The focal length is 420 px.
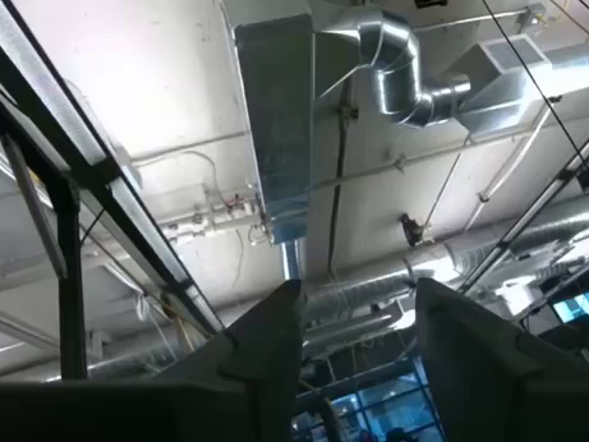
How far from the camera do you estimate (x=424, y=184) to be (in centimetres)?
308.6

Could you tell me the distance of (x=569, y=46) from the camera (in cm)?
213.1

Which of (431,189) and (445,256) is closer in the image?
(431,189)

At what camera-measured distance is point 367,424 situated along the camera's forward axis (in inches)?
194.44

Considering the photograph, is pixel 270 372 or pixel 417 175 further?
pixel 417 175

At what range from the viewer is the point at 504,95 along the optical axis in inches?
84.31

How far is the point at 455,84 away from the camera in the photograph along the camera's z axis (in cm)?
208.0

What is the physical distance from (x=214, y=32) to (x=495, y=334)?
1792 millimetres

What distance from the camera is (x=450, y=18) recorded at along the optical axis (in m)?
1.957

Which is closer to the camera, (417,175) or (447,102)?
(447,102)

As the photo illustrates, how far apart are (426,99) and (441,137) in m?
0.663

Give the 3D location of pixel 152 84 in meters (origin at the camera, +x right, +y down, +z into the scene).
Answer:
(-0.595, -0.575, 1.789)

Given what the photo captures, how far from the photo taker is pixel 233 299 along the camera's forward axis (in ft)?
12.378

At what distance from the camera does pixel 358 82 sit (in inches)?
83.49

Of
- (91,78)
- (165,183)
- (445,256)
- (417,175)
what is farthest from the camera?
(445,256)

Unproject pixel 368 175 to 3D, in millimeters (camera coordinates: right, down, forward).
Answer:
(514, -311, 2813)

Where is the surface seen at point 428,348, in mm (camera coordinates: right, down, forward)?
(32, 30, 94)

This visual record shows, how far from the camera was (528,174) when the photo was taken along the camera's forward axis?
3316mm

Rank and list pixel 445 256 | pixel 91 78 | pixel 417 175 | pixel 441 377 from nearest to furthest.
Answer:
pixel 441 377 → pixel 91 78 → pixel 417 175 → pixel 445 256

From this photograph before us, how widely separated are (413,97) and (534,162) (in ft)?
5.752

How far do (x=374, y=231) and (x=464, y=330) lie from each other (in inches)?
138.17

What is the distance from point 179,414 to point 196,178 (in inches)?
93.41

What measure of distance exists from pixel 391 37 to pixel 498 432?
186.4cm
